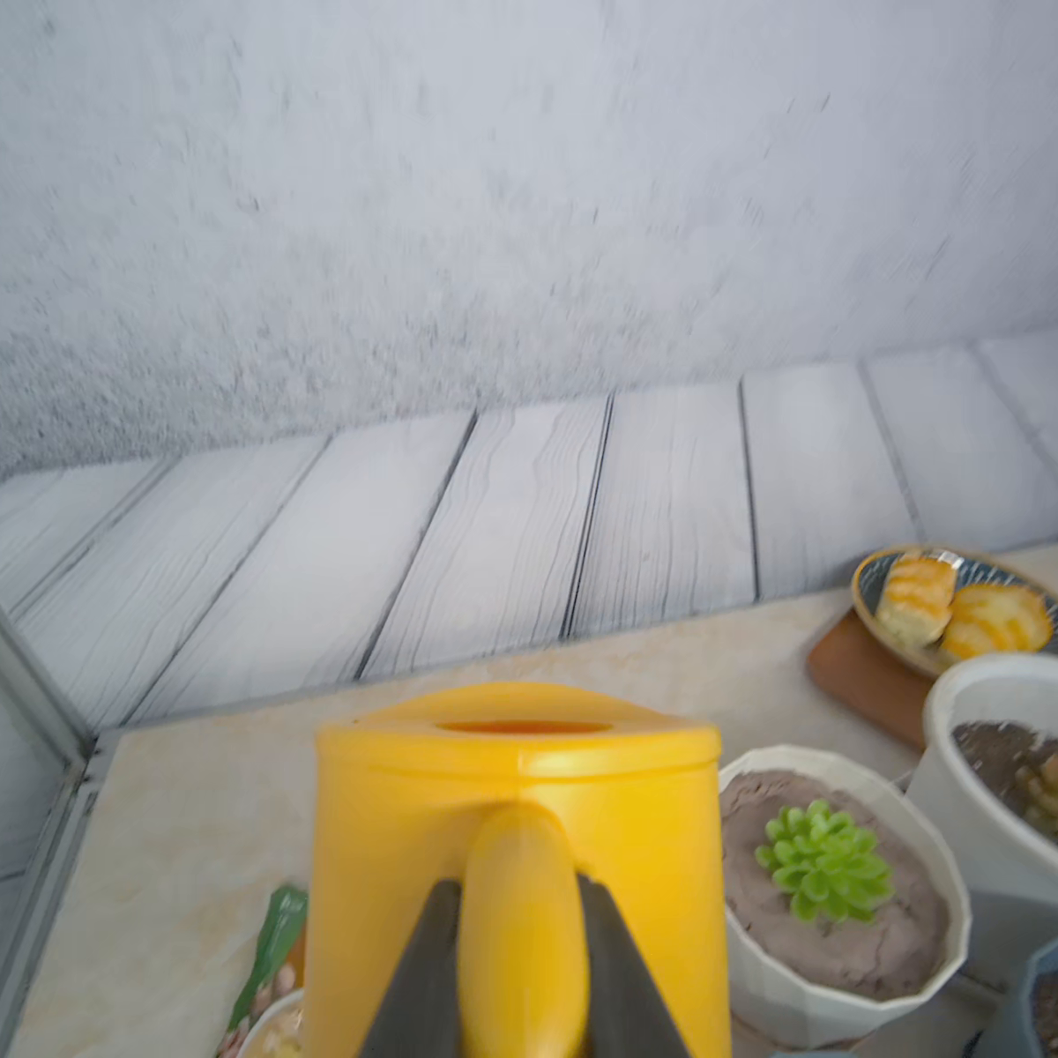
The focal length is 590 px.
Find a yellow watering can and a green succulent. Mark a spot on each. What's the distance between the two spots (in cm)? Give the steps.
Yellow watering can: pixel (513, 927), depth ≈ 6.0 cm
Green succulent: pixel (819, 857), depth ≈ 32.8 cm
Difference across the image ≈ 21.1 cm
Depth difference = 32.8 − 6.0 = 26.8 cm
Distance = √(difference across the image² + depth difference²) = √(21.1² + 26.8²) = 34.1 cm
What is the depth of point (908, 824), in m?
0.344
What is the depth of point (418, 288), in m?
0.445
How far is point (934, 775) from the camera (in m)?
0.373
